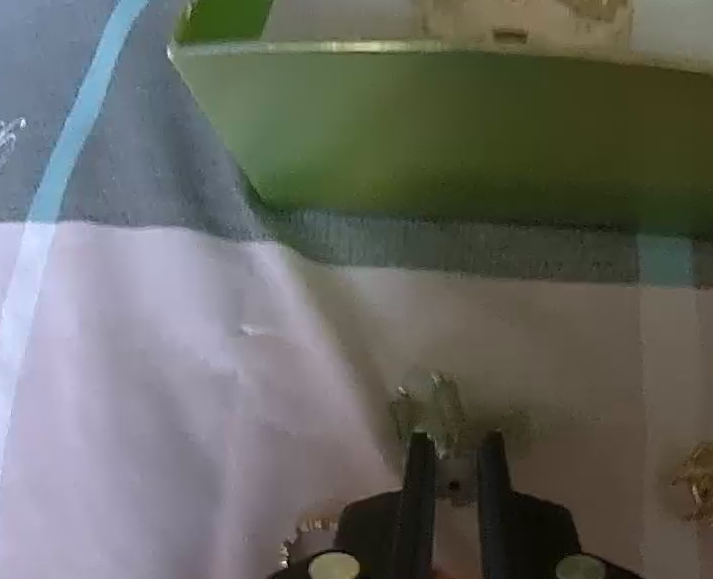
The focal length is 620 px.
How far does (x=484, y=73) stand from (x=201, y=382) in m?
0.110

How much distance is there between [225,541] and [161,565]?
21mm

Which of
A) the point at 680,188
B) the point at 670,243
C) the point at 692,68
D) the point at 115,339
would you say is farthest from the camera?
the point at 115,339

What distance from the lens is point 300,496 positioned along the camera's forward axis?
5.91 inches

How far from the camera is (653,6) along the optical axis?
18.2 centimetres

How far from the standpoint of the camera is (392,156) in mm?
140

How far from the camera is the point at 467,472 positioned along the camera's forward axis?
144 mm

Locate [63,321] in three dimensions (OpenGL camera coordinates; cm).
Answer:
(-9.4, -1.0, -18.1)

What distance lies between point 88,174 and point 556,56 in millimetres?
163

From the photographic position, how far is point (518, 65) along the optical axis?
10.2 cm

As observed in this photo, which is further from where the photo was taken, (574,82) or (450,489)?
(450,489)

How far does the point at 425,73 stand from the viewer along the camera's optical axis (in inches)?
4.28

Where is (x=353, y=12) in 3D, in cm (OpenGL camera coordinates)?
(-0.3, 9.6, -20.0)

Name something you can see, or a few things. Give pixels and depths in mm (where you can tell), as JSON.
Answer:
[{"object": "green box", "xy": [654, 148], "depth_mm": 118}, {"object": "pale green bracelet", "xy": [442, 410]}]

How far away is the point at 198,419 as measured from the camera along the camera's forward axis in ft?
0.533

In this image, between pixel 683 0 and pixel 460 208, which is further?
pixel 683 0

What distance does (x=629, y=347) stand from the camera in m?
0.147

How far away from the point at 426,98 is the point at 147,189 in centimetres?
11.0
